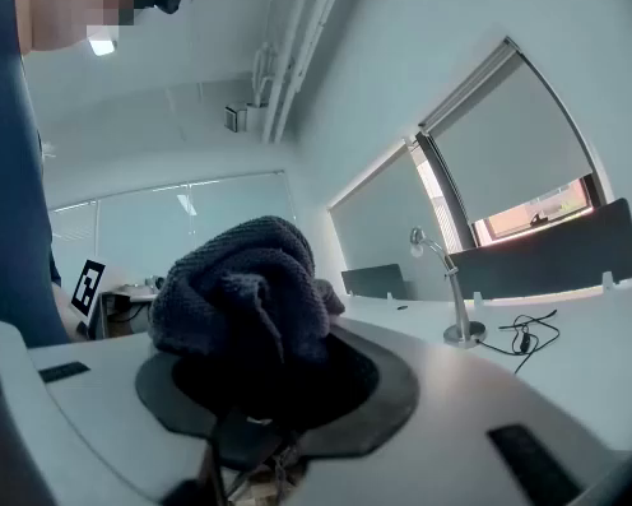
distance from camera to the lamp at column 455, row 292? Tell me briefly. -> The depth is 0.61 meters.
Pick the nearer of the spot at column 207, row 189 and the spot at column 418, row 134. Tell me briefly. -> The spot at column 418, row 134 is nearer.
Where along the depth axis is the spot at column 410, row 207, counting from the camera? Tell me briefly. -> I'd say 1.26 meters.
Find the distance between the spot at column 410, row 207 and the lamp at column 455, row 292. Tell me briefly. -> Straight line: 0.81 meters.
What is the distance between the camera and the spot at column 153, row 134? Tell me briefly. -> Approximately 1.62 meters.
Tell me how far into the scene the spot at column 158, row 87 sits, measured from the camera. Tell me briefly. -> Depth: 1.39 meters.
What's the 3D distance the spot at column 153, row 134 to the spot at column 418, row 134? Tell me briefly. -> It's about 2.90 meters.
